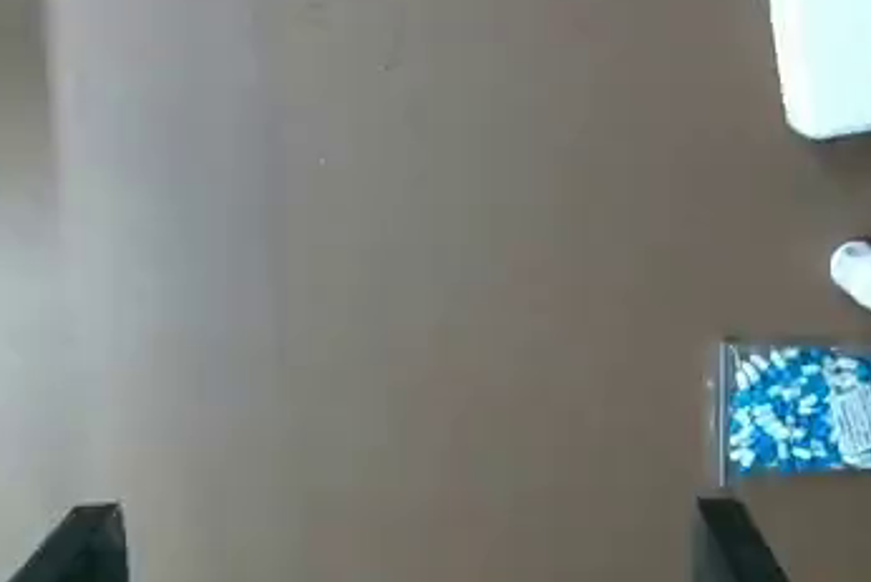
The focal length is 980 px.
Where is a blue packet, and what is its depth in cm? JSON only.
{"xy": [806, 409], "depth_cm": 62.2}
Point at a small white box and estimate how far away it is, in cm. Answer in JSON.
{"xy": [839, 1], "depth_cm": 56.0}
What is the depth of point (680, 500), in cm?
64.0
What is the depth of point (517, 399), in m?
0.632
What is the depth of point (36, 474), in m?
0.646
